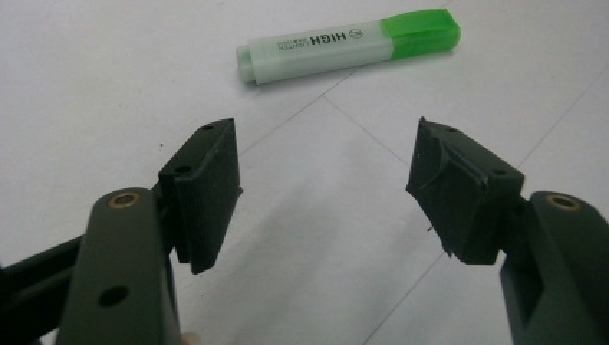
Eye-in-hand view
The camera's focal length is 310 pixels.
What is the distance between the point at (x=391, y=242) and the point at (x=306, y=95), measured point to point (millimeters)? 86
camera to the point at (x=331, y=194) distance pls
(in millimeters) 138
Say the depth of the point at (x=391, y=242). (in millimeters) 128
Is the point at (x=114, y=33) more than 100 millimetres from where the picture was taken? Yes or no? yes
